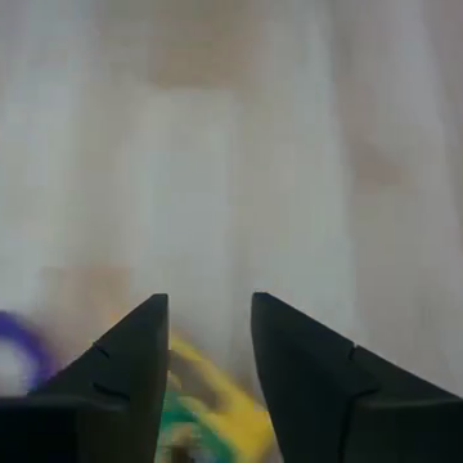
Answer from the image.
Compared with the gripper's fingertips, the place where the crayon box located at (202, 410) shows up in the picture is lower.
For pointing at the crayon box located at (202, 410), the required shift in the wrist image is down.
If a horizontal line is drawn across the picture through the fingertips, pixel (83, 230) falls above it.
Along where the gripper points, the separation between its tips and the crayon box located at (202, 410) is 2.2 centimeters.
